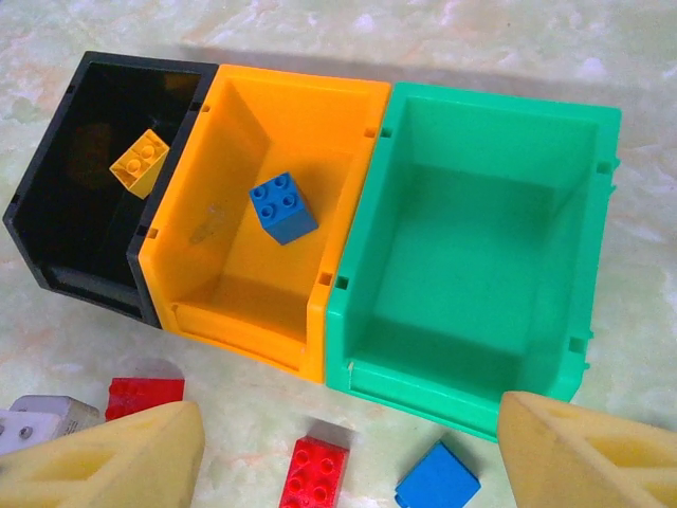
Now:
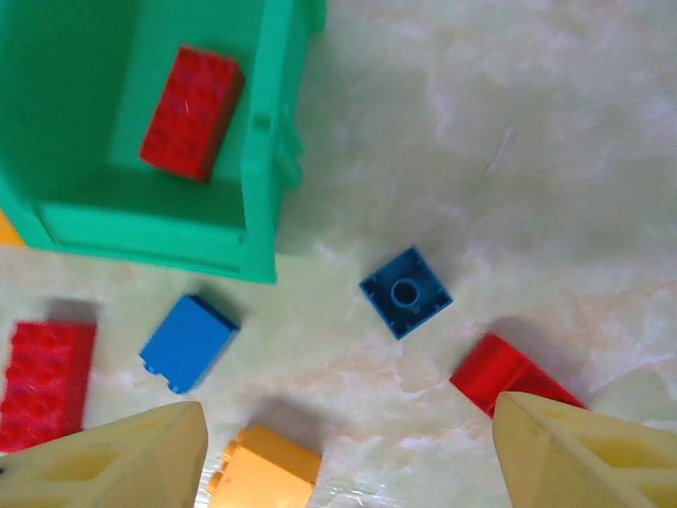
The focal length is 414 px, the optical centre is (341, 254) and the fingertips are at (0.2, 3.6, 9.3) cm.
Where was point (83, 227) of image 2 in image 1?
[380, 382]
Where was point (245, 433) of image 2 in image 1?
out of view
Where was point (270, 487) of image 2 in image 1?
out of view
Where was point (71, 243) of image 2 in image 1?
[361, 390]
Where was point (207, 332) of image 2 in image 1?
[458, 482]
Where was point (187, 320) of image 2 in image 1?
[441, 466]
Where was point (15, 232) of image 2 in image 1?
[323, 375]
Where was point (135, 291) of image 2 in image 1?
[385, 427]
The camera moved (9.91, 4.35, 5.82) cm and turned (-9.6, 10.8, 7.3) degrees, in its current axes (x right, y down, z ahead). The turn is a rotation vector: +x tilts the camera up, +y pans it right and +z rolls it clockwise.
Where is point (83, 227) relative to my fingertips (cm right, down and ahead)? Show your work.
In image 1: (380, 382)
Lens distortion: small
Corrected for the turn = (380, 382) rotated by (9.6, -10.8, -7.3) degrees = (313, 308)
Shift in x = 313 - 83 = 230 px
Pixels from centre = 313 - 341 = -28 px
Depth = (focal length * move right - pixels from centre * move ahead) / shift = (414 * 9.91 - (-28) * 5.82) / 230 = (4102.74 - (-162.96)) / 230 = 4265.7 / 230 = 18.5 cm
Right of the camera ~ -11.7 cm
Down from the camera ~ -1.3 cm
Offset = (right, down, depth) - fingertips = (-11.7, -1.3, 18.5) - (0.2, 3.6, 9.3) = (-11.9, -4.9, 9.2) cm
Between the fingers? no
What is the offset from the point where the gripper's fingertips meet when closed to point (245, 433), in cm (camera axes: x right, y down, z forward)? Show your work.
In image 1: out of view, so can't triangulate
Estimated depth ~ 19.8 cm
Right of the camera = (x - centre x) * depth / focal length = (245 - 341) * 19.8 / 414 = -4.6 cm
Down from the camera = (y - centre y) * depth / focal length = (433 - 254) * 19.8 / 414 = 8.6 cm
Offset = (right, down, depth) - fingertips = (-4.6, 8.6, 19.8) - (0.2, 3.6, 9.3) = (-4.8, 5.0, 10.5) cm
Between the fingers? no
